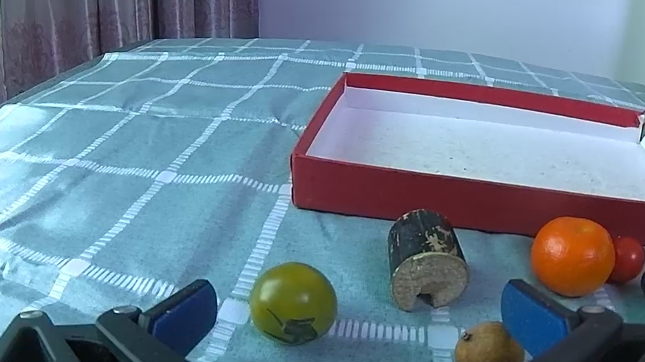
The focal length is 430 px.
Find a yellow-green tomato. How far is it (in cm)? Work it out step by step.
Position in the image: (292, 302)
Opposite edges: (254, 283), (332, 322)
Apparent size = sqrt((332 - 254)**2 + (322 - 283)**2) = 87 px
True size ~ 3.3 cm
Distance from the camera = focal length * true size / apparent size = 430 * 3.3 / 87 = 16.3 cm
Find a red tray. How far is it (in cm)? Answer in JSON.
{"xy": [499, 160], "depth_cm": 31.7}
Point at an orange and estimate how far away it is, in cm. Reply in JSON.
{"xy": [573, 252], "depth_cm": 18.4}
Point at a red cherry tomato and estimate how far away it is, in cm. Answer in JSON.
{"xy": [628, 250], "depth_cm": 19.3}
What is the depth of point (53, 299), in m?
0.159
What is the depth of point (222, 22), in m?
1.193
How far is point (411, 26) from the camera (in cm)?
117.5
